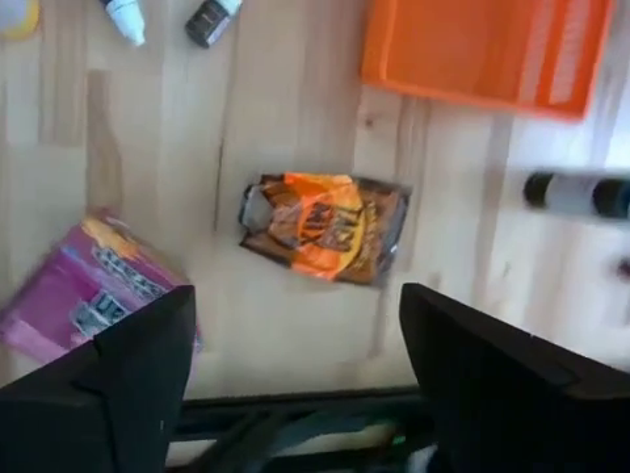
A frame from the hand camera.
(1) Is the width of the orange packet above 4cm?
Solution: Yes.
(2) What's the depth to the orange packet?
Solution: In this image, the depth of the orange packet is roughly 29.9cm.
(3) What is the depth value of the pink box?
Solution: The z-distance from the camera to the pink box is 15.7cm.
